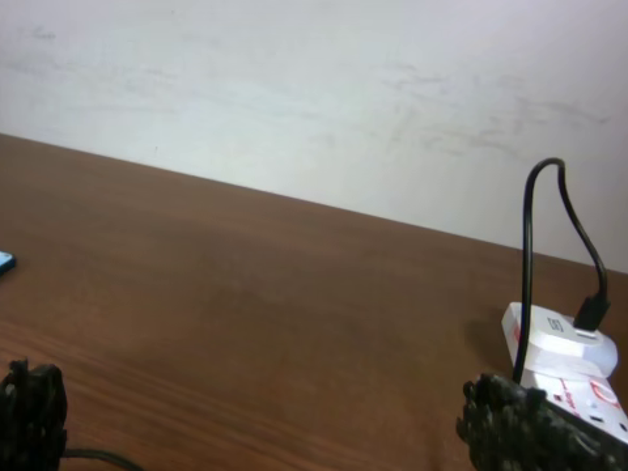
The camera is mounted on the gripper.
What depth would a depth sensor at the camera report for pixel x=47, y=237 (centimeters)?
43.7
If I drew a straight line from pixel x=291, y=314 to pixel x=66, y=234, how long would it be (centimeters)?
27.0
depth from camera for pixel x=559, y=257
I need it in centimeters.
61.6
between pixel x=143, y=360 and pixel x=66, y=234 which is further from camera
pixel x=66, y=234
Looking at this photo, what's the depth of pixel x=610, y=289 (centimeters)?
56.2
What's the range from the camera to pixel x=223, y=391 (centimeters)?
30.7
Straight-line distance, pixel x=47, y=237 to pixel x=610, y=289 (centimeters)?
67.2
